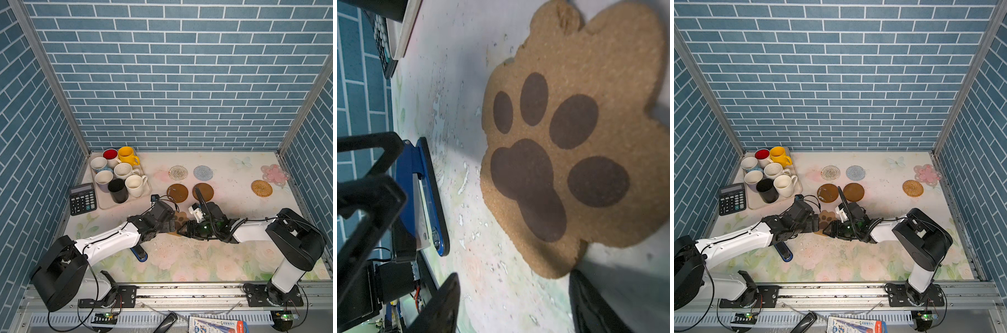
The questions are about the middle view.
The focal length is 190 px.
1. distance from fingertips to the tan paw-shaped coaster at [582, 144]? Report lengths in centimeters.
7.1 centimeters
